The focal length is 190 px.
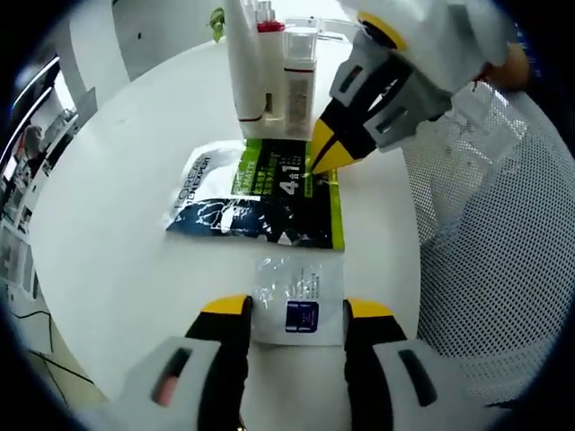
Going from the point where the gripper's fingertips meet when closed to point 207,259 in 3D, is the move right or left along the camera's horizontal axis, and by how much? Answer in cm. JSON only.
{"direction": "left", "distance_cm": 6.3}

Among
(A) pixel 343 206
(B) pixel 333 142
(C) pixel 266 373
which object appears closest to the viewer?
(C) pixel 266 373

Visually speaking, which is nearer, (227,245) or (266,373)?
(266,373)

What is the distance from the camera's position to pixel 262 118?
7.02 inches

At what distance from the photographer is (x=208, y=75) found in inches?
13.78

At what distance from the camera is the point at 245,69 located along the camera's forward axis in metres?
0.121

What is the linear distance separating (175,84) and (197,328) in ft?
1.843

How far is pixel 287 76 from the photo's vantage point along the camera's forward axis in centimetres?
14.0

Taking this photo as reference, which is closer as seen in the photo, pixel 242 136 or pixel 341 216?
pixel 341 216

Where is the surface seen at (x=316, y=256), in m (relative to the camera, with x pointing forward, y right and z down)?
(0.139, 0.019, 0.030)

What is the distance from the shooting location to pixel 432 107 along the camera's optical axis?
76 millimetres

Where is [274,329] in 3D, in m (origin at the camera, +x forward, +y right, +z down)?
(0.112, -0.011, 0.078)

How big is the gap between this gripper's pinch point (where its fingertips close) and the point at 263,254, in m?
0.032

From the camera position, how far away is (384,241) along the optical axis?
0.145 meters

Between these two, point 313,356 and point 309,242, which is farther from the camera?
point 309,242

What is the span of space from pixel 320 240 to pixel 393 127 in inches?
3.85

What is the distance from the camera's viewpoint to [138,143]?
0.720 ft

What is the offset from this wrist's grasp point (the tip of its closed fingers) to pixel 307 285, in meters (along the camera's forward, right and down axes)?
(0.004, 0.014, -0.001)

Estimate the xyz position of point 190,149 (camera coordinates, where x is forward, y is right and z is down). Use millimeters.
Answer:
(198, -122, -80)

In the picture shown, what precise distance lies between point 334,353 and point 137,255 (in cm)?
18.8

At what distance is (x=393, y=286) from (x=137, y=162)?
13.05 inches

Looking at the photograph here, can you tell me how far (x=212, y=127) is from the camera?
219 millimetres

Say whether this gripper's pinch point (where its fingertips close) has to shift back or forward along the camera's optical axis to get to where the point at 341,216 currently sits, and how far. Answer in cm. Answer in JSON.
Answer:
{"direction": "forward", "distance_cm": 3.1}

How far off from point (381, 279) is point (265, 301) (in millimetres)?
89

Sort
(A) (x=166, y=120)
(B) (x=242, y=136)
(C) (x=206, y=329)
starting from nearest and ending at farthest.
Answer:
(C) (x=206, y=329) < (B) (x=242, y=136) < (A) (x=166, y=120)

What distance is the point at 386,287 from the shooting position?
126 mm

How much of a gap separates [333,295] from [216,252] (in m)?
0.095
